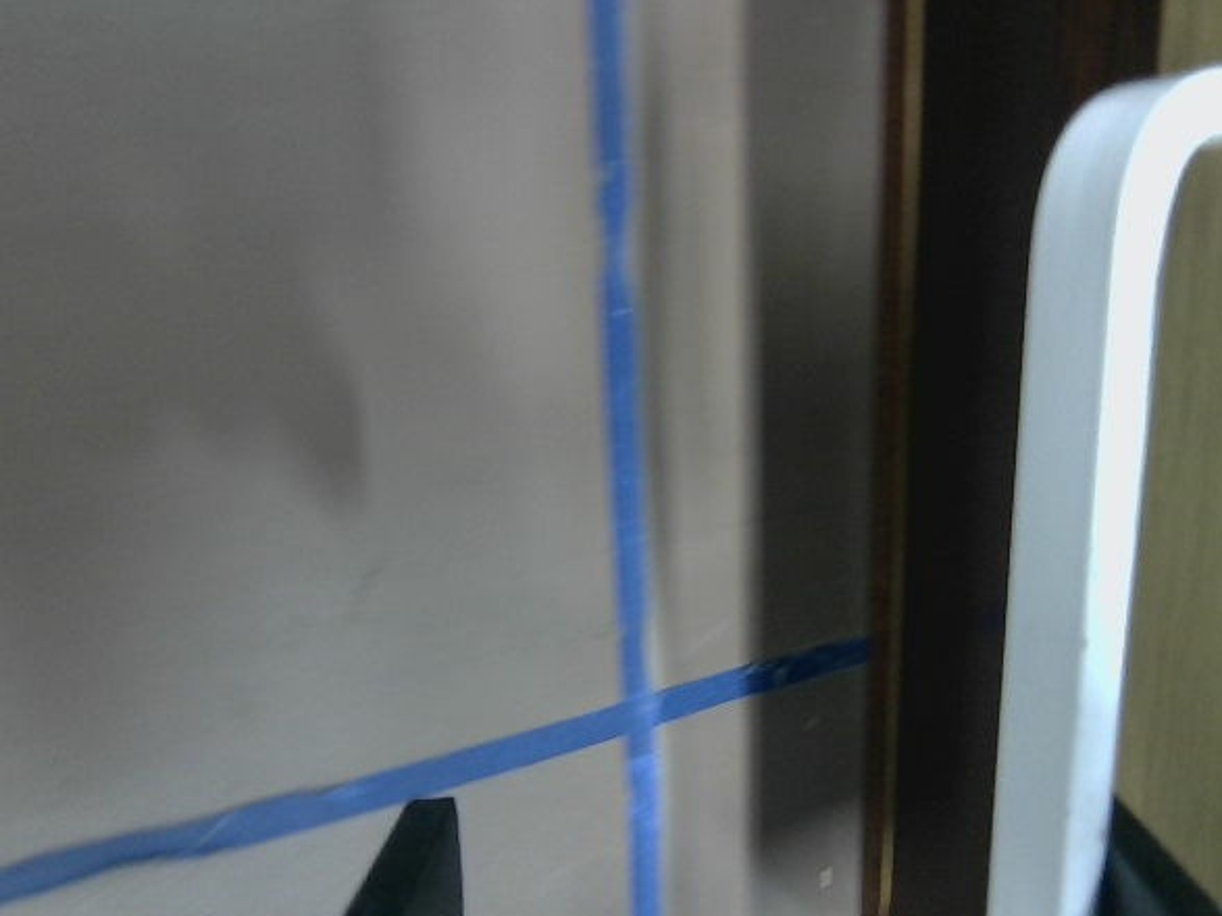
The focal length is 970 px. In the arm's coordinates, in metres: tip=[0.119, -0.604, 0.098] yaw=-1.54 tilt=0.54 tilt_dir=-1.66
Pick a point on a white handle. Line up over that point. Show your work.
White handle: pixel (1083, 484)
Going straight down, the gripper lands at: (511, 633)
Gap right in the picture ≈ 0.025 m
Gap up in the picture ≈ 0.060 m
Picture right, in the arm's axes = (cos(yaw), sin(yaw)) = (cos(-1.54), sin(-1.54)) = (0.031, -1.000)
Picture up, in the arm's axes = (-sin(yaw), cos(yaw)) = (1.000, 0.031)
Move = gap right × picture right + gap up × picture up = 0.025 × (0.031, -1.000) + 0.060 × (1.000, 0.031) = (0.061, -0.023) m
Target = tip + move = (0.119, -0.604) + (0.061, -0.023) = (0.180, -0.627) m
Distance to move = √(0.061² + (-0.023)²) = 0.065 m
Lined up already (within 0.02 m)? 0.065 ≥ 0.02, so no
